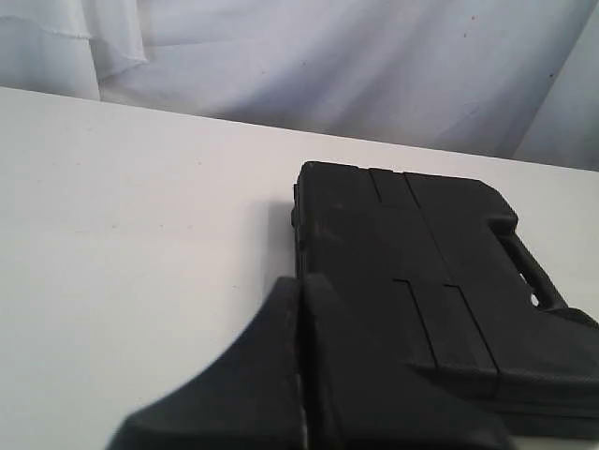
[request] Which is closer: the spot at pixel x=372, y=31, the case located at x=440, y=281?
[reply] The case located at x=440, y=281
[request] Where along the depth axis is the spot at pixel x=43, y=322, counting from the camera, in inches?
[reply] 13.1 in
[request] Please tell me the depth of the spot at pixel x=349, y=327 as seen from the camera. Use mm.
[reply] 89 mm
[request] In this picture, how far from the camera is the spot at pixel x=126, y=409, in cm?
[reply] 28.8 cm
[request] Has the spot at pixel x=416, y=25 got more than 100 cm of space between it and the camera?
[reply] No
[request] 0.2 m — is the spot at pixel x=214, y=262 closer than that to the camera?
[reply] No
